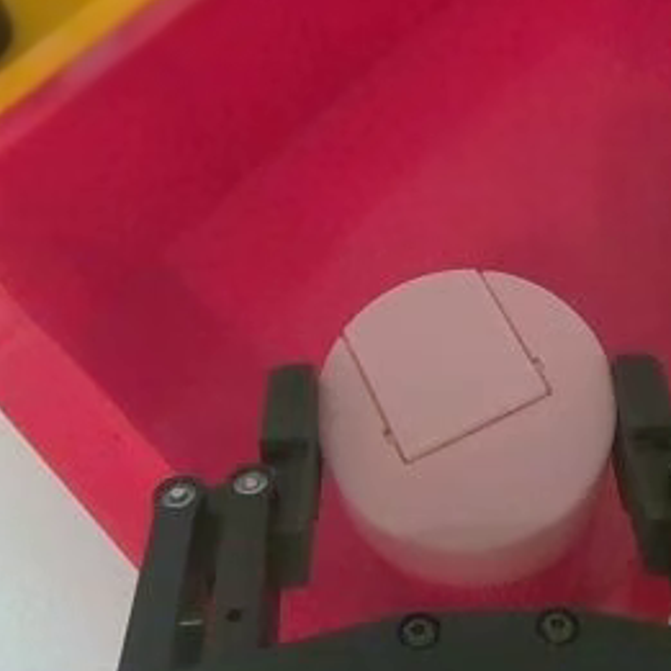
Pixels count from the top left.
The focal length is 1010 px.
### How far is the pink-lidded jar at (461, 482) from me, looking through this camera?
14.4 cm

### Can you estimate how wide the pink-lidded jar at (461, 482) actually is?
4.3 cm

